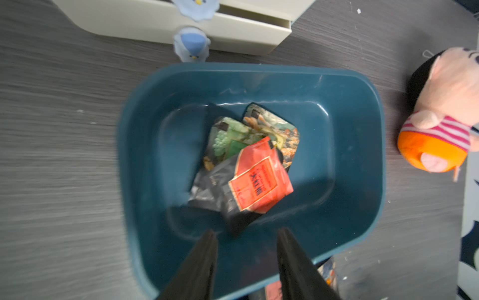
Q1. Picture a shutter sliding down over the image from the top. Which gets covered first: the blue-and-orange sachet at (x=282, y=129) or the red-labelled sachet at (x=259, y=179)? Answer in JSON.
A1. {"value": "the blue-and-orange sachet"}

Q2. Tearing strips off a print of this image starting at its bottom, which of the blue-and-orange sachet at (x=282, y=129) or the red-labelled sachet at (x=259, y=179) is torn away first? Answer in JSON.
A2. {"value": "the red-labelled sachet"}

